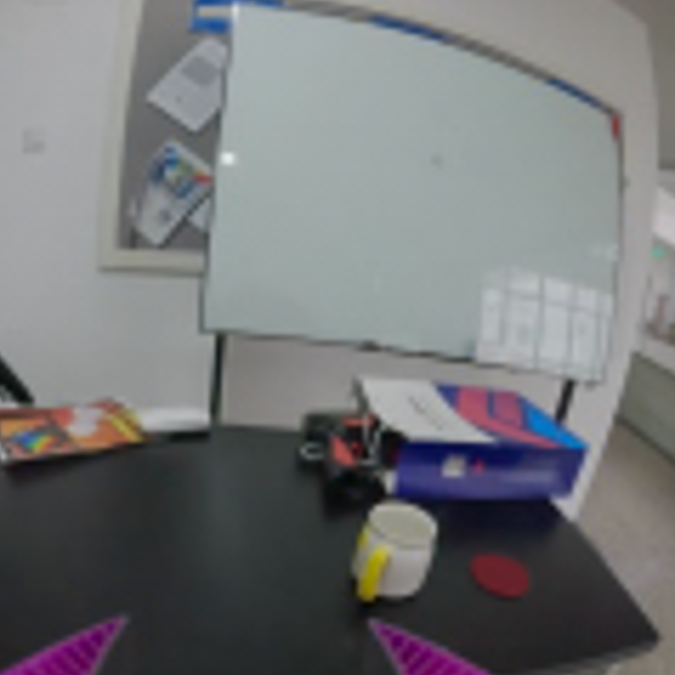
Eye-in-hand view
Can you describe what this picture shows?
A black table holds a white mug with a yellow handle, a red disc, a blue and pink box and some other items, with a large whiteboard behind it and purple gripper fingers at the bottom edge.
How far is the point at <473, 626> from where the picture was taken in cm? Digits only.
49
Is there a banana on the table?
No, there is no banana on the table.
Which one is more in the foreground, the whiteboard at <411, 184> or the cup at <399, 553>?
cup
Say whether the dark table at <184, 575> is located less than 70 centimetres from the camera that shot this. Write 1 for yes and 0 for no.
1
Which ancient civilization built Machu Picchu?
The Inca
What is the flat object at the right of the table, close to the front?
It is a dark red, round, flat disc.
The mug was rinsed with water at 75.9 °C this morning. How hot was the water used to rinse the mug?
75.9 °C
